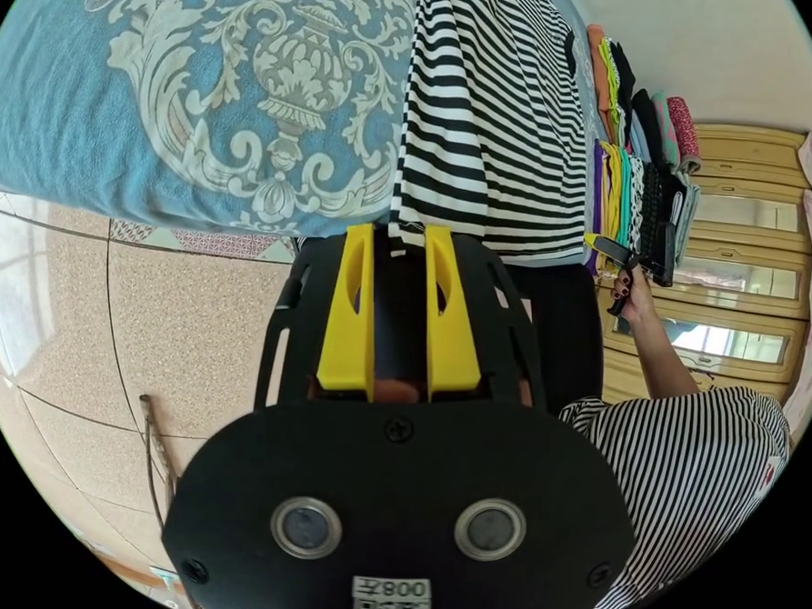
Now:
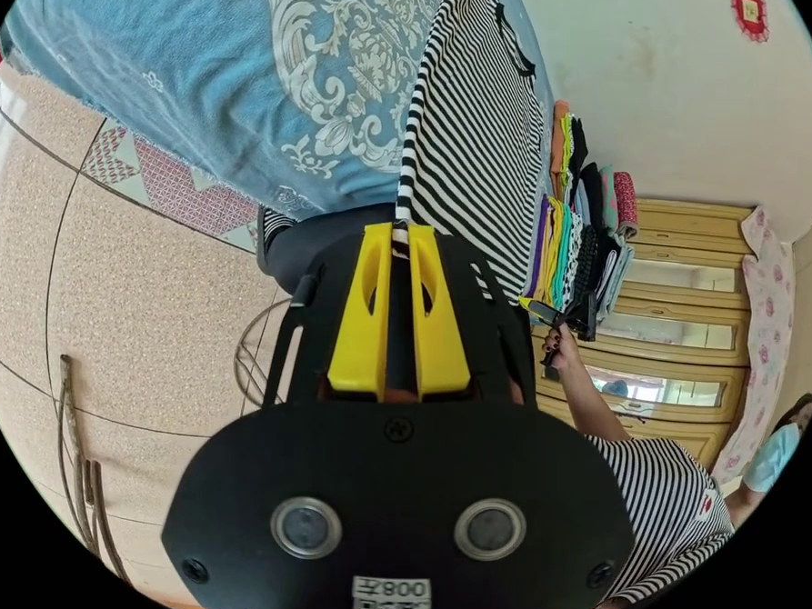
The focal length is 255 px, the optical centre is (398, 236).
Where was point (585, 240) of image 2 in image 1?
[647, 182]
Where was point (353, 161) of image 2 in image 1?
[312, 217]
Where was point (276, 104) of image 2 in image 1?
[190, 197]
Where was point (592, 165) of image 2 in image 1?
[642, 93]
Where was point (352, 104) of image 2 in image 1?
[278, 154]
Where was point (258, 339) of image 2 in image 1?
hidden
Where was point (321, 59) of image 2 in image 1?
[213, 118]
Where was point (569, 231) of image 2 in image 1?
[629, 180]
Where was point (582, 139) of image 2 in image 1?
[626, 65]
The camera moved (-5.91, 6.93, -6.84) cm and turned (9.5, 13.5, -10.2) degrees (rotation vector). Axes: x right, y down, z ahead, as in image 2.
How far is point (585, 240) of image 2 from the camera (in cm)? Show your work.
Same point in image 1: (647, 182)
Lens distortion: too large to triangulate
Estimated depth ≈ 105.6 cm
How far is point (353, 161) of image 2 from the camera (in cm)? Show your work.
Same point in image 1: (312, 217)
Lens distortion: small
Without the rotation = (312, 217) rotated by (-9.5, -13.5, 10.2) degrees = (240, 237)
Parallax in x = 240 − 353 = -113 px
Pixels from centre = 240 − 398 = -158 px
Depth = (focal length × move right − pixels from centre × move ahead) ÷ parallax = (255 × (-5.91) − (-158) × (-6.84)) ÷ (-113) = (-1507.05 − 1080.72) ÷ (-113) = -2587.77 ÷ (-113) = 22.9 cm
